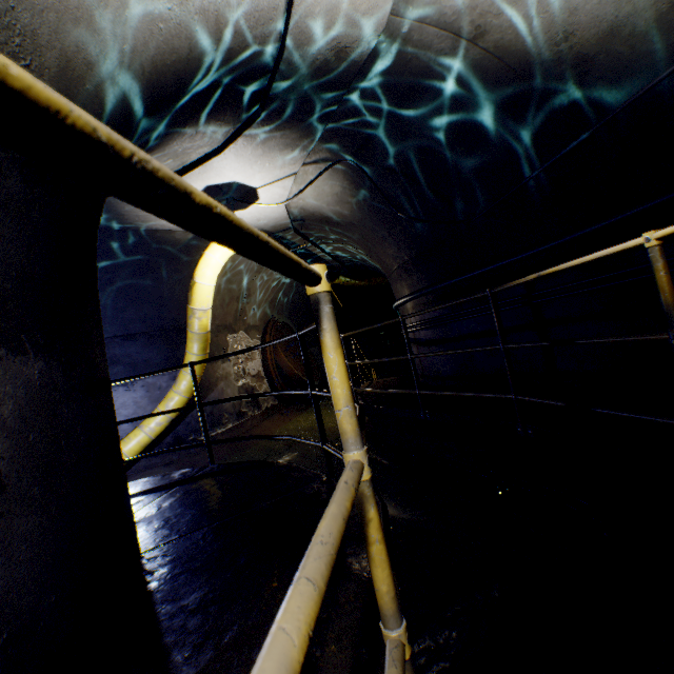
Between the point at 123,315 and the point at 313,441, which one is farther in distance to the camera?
the point at 123,315

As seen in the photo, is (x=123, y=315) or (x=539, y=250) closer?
(x=539, y=250)

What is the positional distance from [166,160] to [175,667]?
477cm

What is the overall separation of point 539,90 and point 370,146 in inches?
80.7

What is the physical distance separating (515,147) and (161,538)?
487 centimetres

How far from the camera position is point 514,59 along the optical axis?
122 inches

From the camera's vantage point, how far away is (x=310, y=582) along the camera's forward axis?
0.44m

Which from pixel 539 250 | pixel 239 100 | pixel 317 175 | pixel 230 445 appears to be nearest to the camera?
pixel 239 100

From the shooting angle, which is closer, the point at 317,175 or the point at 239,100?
the point at 239,100

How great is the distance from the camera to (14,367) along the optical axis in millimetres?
1420

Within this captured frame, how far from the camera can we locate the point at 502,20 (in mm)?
2875

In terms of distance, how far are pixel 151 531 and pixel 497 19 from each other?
5.01 m

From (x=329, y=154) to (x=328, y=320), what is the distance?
186 inches

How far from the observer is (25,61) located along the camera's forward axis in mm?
1532

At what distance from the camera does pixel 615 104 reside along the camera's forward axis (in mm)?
2818

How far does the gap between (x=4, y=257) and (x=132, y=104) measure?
5.11ft

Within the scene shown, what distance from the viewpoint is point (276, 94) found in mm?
3521

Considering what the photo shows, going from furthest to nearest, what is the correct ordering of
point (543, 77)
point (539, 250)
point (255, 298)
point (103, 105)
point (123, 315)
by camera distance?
point (255, 298) → point (123, 315) → point (539, 250) → point (543, 77) → point (103, 105)

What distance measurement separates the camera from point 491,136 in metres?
3.75

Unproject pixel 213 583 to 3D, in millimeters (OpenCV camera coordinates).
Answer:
(-625, 1248, 1703)

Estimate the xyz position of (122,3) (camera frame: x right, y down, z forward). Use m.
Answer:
(-1.20, -1.86, 1.88)

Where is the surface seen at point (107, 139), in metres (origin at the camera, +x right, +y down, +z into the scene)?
(-0.17, -0.15, 0.25)

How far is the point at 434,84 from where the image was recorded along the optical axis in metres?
3.59
